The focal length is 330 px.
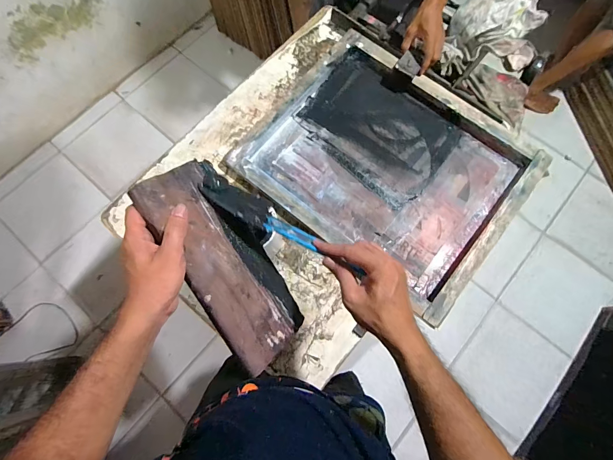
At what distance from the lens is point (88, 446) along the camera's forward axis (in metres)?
0.309

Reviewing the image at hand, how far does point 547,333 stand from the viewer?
1.392 meters

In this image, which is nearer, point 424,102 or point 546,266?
point 424,102

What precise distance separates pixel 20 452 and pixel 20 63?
167.3cm

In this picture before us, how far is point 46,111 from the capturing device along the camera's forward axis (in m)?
1.547

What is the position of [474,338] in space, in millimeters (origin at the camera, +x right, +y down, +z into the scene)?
(691, 445, 1348)

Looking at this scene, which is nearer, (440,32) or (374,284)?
(374,284)

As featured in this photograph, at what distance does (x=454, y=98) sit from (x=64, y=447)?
2.919 feet

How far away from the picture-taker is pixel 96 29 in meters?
1.491

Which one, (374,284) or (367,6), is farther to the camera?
(367,6)

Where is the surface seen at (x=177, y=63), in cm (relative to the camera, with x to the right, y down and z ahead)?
(-69.5, -90.1, 176.8)

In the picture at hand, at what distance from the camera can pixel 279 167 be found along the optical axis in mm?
762

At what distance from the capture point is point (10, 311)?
4.587 ft

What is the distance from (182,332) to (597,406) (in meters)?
1.590

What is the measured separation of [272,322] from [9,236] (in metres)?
1.690

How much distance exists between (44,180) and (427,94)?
177.8 centimetres

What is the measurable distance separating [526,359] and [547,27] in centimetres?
184.0

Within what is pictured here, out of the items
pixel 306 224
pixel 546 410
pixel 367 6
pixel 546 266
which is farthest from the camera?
pixel 546 266

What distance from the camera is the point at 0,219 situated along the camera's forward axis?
152.3 cm

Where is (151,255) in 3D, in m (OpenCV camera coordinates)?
(-0.164, 0.027, 0.346)

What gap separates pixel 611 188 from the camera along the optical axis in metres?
1.515

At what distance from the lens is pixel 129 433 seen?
50.59 inches

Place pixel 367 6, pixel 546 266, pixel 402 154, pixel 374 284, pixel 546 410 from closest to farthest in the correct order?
pixel 374 284
pixel 402 154
pixel 367 6
pixel 546 410
pixel 546 266
